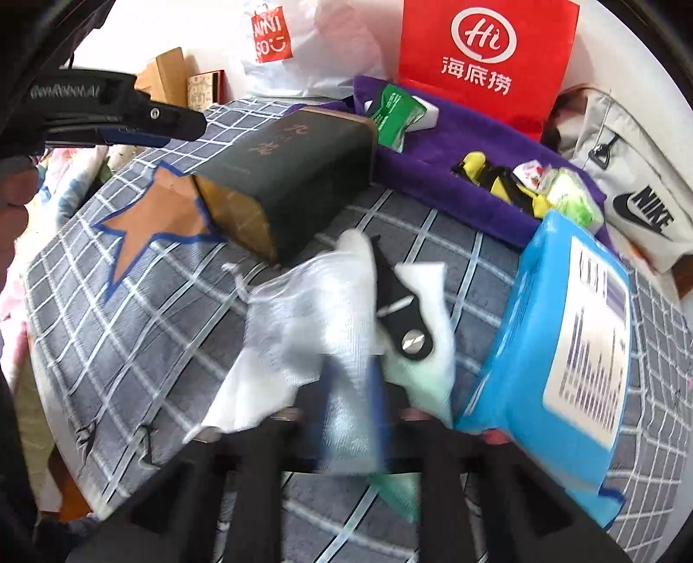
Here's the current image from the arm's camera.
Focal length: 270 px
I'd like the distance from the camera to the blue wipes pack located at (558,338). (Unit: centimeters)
9.3 centimeters
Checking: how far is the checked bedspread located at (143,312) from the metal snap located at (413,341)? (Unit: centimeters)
18.4 centimeters
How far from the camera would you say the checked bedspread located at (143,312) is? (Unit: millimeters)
151 millimeters
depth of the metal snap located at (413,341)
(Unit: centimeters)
13.1 centimeters
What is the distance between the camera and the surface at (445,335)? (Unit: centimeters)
13.0 centimeters
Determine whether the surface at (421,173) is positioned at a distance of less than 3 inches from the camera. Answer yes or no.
no
